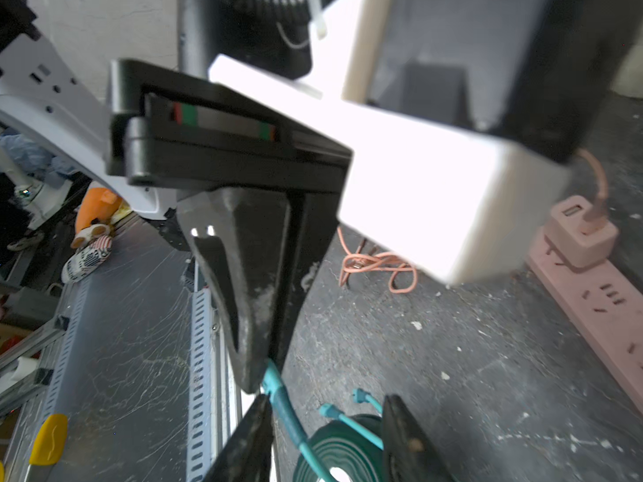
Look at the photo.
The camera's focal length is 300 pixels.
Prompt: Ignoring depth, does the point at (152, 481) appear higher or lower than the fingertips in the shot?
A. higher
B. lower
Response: B

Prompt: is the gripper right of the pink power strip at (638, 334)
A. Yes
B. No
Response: B

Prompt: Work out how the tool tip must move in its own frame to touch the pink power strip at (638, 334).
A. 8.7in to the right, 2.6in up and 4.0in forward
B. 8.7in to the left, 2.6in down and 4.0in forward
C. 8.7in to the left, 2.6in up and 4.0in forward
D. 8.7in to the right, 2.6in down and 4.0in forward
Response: D

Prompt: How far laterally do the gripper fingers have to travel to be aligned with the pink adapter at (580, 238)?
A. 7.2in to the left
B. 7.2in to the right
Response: B

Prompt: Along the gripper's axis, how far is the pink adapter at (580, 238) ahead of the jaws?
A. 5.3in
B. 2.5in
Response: A

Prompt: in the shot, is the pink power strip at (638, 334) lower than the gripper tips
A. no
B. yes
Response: A

